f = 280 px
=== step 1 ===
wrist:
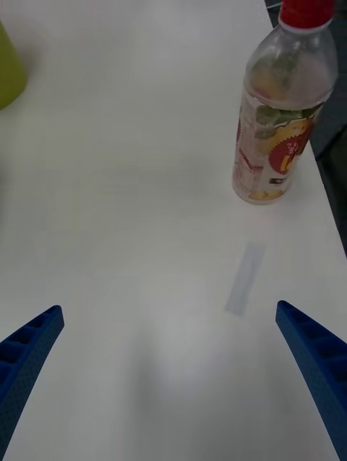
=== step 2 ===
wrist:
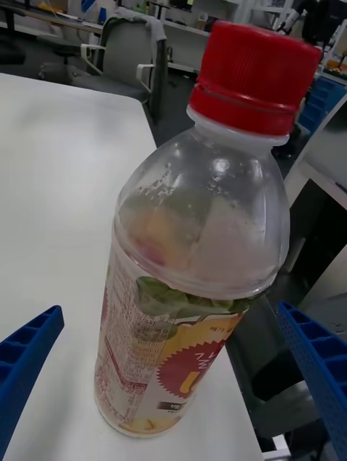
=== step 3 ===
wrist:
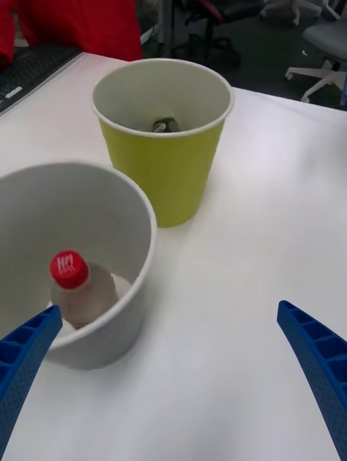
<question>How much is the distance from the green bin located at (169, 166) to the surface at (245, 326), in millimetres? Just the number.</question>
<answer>273</answer>
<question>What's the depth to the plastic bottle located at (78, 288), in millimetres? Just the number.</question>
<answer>296</answer>
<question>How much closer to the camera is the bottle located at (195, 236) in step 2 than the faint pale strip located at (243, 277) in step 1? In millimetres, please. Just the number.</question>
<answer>220</answer>
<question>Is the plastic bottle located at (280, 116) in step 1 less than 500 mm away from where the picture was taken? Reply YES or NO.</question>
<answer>YES</answer>
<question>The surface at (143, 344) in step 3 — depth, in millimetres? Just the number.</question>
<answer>426</answer>
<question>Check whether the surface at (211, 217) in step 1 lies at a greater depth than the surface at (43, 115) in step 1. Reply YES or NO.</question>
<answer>NO</answer>
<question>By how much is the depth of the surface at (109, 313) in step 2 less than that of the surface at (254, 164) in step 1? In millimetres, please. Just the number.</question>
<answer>147</answer>
